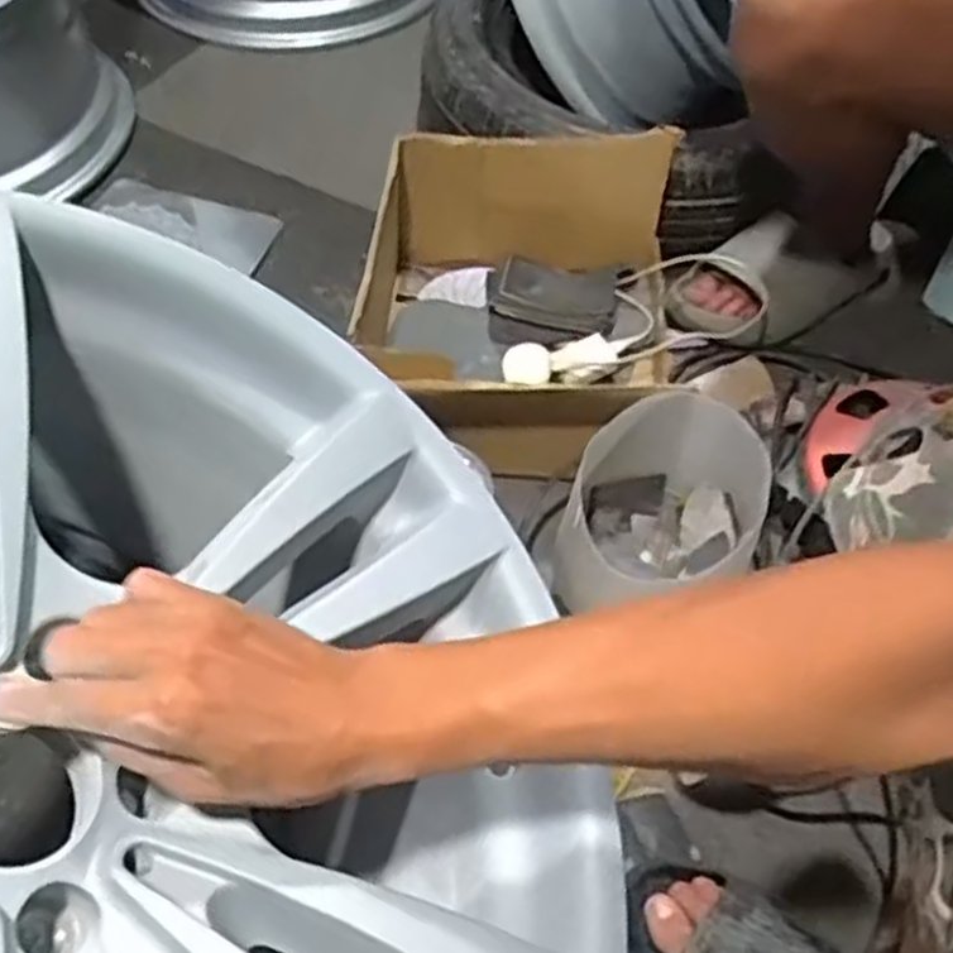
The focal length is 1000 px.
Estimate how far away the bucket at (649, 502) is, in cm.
78.8
